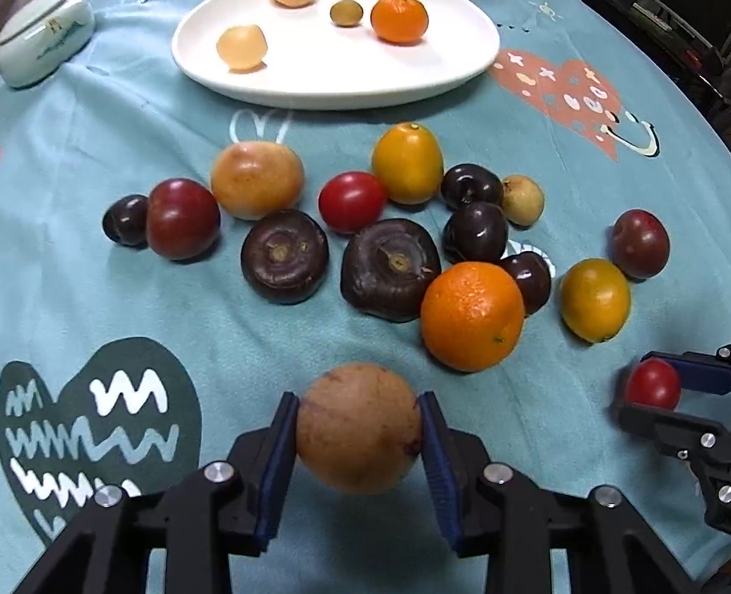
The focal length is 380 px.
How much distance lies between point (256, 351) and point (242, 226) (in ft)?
0.218

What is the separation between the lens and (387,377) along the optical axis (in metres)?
0.111

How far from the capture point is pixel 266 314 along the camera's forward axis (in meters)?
0.165

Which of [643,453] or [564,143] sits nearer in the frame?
[643,453]

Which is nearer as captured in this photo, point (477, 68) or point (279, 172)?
point (279, 172)

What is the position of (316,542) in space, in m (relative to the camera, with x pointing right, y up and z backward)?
(-0.019, -0.097, -0.126)

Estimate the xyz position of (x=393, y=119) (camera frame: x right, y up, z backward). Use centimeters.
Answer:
(1.8, 10.9, -21.4)

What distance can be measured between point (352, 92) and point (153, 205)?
4.59 inches

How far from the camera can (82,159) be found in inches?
7.77

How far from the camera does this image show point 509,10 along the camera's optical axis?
1.030 ft

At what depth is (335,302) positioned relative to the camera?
169 millimetres

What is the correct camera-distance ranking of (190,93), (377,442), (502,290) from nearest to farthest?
(377,442) < (502,290) < (190,93)

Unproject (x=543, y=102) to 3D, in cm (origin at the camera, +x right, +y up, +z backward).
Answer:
(13.9, 15.2, -24.4)

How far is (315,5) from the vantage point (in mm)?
279

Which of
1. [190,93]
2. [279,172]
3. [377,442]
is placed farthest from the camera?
[190,93]

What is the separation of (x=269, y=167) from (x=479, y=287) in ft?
0.334

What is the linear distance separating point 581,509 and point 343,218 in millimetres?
147

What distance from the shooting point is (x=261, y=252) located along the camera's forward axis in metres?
0.159

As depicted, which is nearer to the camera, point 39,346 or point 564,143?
point 39,346

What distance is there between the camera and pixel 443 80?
190 millimetres

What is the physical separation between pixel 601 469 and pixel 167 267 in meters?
0.237

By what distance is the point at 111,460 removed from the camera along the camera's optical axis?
4.96 inches

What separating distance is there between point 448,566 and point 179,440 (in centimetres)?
12.5
